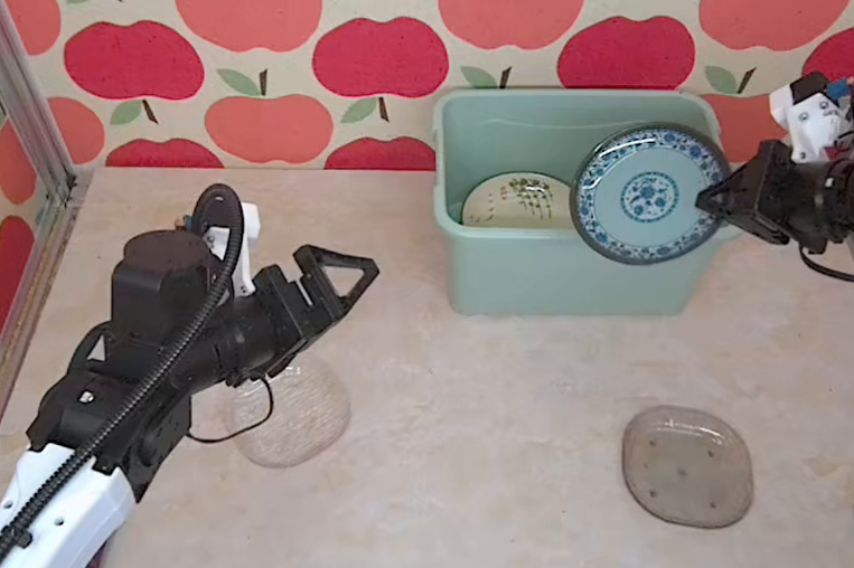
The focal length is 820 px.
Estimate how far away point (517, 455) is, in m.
0.953
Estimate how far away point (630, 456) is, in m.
0.940
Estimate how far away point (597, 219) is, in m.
0.798
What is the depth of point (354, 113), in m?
1.201
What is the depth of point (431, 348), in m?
1.047
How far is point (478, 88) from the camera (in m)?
1.166
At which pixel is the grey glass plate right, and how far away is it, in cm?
(684, 464), 94.1 cm
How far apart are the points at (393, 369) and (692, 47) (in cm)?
59.6
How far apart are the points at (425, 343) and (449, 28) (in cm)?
41.9
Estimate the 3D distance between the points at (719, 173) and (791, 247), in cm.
11.2
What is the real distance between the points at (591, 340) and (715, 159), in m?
0.351
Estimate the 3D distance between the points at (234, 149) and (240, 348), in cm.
67.6
